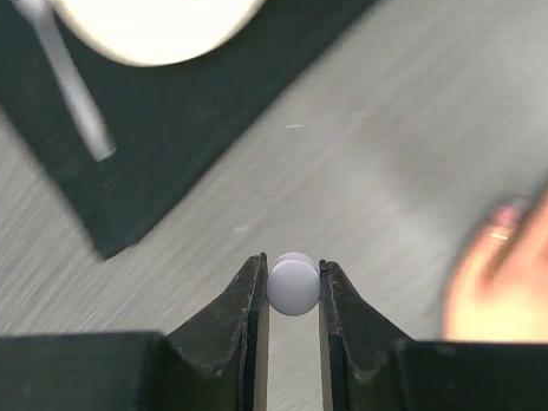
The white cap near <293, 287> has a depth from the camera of 0.126 m.
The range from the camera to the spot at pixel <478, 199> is 0.312 m.
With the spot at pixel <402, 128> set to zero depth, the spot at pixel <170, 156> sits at 0.066 m.
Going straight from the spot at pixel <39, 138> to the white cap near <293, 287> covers 0.391 m.
